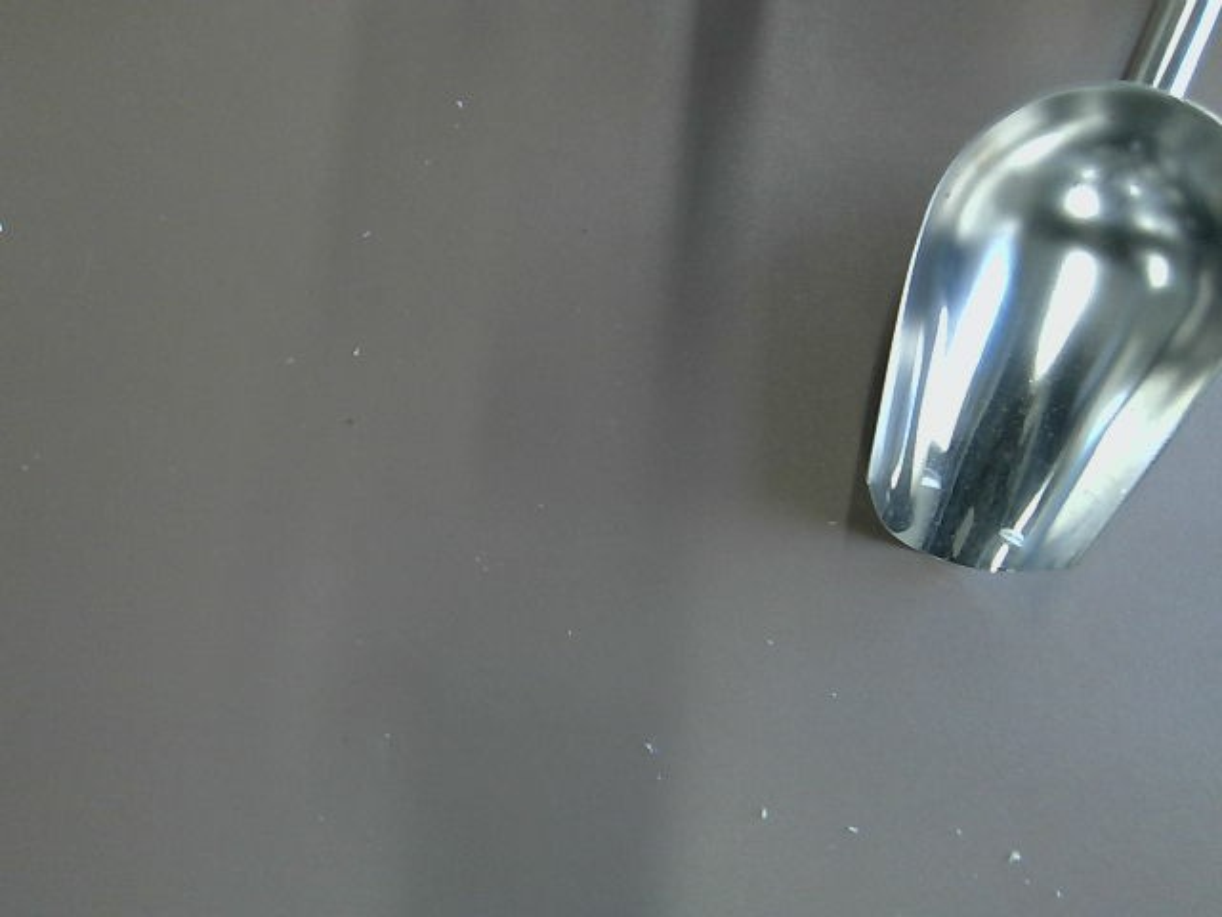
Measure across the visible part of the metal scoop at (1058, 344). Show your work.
Real size ≈ 14.6 cm
Endpoints: (1016, 567), (1107, 85)
Size in the image = √((1107 - 1016)² + (567 - 85)²) = 491 px
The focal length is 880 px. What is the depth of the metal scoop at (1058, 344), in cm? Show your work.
Distance from the camera = focal length · real size / size in the image = 880 · 14.6 / 491 = 26.2 cm
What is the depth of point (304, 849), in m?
0.303
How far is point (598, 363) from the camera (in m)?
0.306
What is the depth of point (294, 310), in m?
0.316
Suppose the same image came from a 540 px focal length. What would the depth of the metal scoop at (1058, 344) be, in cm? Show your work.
Distance from the camera = focal length · real size / size in the image = 540 · 14.6 / 491 = 16.1 cm
